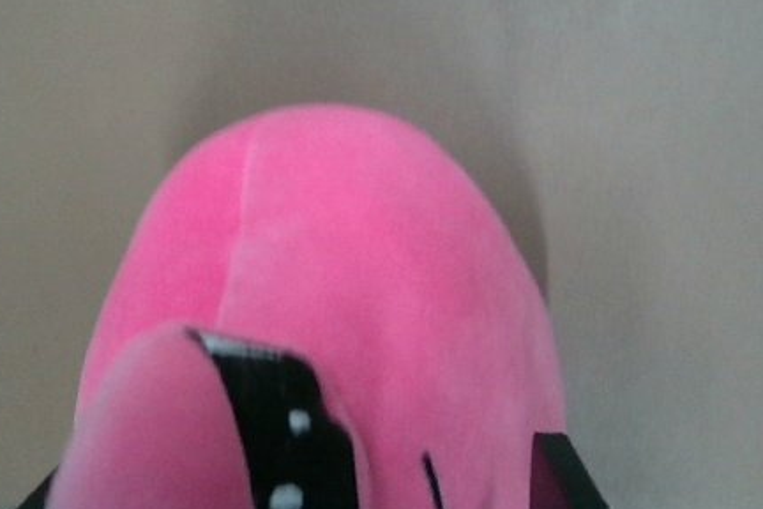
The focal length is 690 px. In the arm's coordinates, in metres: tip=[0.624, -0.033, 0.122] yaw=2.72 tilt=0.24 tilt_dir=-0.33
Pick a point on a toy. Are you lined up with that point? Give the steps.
Toy: pixel (334, 297)
Going straight down, the gripper lands at: (331, 475)
Gap right in the image ≈ 0.003 m
Gap up in the image ≈ 0.044 m
Image right, in the arm's axes = (cos(yaw), sin(yaw)) = (cos(2.72), sin(2.72)) = (-0.912, 0.409)
Image up, in the arm's axes = (-sin(yaw), cos(yaw)) = (-0.409, -0.912)
Move = gap right × image right + gap up × image up = 0.003 × (-0.912, 0.409) + 0.044 × (-0.409, -0.912) = (-0.021, -0.039) m
New position = tip + move = (0.624, -0.033) + (-0.021, -0.039) = (0.603, -0.072) m
Distance to move = √((-0.021)² + (-0.039)²) = 0.044 m
Lined up (within 0.02 m)? 0.044 ≥ 0.02, so no
